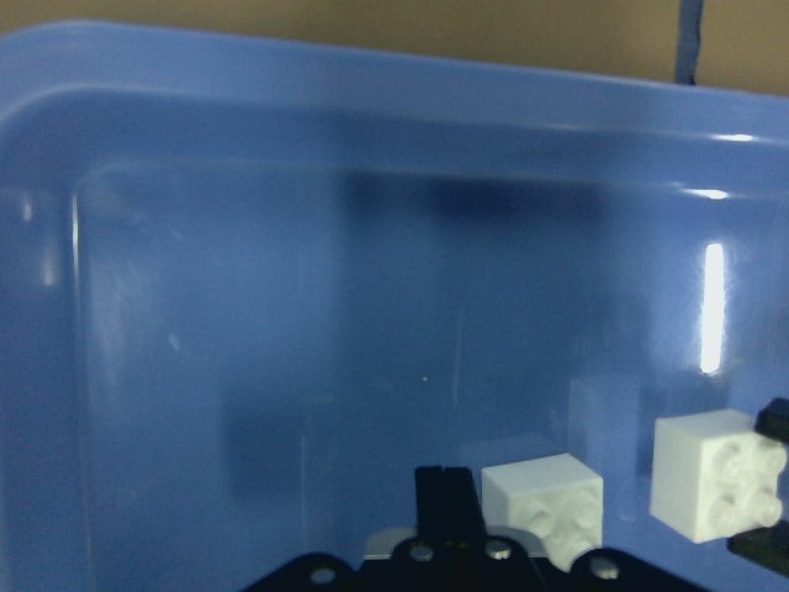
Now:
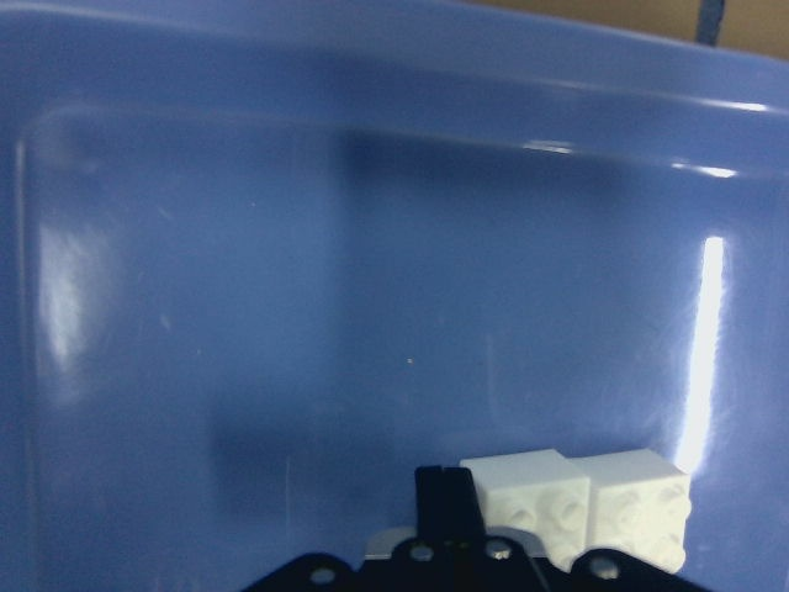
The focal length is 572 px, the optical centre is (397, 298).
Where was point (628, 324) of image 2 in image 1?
[628, 338]
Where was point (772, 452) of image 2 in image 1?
hidden
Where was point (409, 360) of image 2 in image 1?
[428, 379]
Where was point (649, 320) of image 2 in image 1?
[648, 332]
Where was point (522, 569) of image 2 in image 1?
on the gripper
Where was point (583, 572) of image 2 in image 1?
on the gripper
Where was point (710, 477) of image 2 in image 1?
hidden
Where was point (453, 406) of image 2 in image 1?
[470, 420]
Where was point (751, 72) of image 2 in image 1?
[727, 106]
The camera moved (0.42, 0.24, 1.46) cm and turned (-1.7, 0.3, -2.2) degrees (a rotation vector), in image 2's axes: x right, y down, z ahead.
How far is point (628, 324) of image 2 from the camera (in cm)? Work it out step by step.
In image 1: (628, 338)
Lens distortion: small
With the camera's turn undone = (628, 338) rotated by (1.7, -0.3, 2.2) degrees = (623, 330)
Shift in y = 330 - 324 = 6 px, too small to triangulate
Estimated depth ~ 18.0 cm
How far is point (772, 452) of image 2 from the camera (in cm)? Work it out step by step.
In image 1: hidden, so can't triangulate
Estimated depth ~ 20.9 cm
